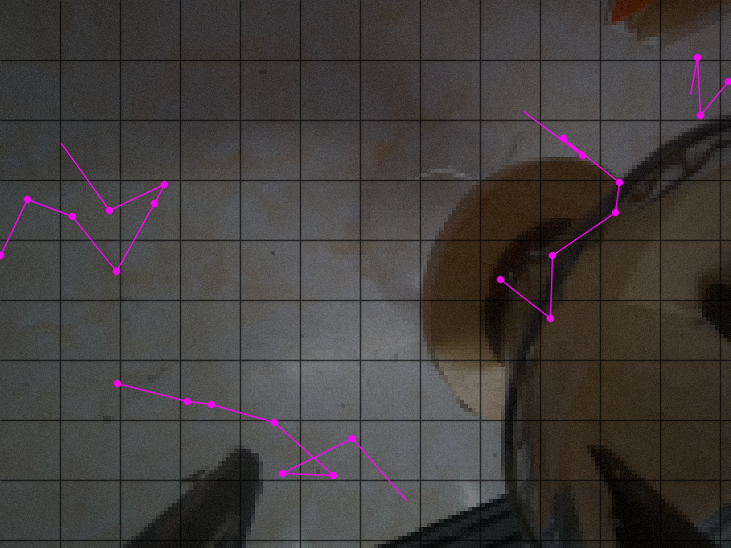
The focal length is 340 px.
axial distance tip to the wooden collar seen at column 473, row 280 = 5 cm
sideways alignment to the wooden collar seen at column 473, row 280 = Right by 2 cm
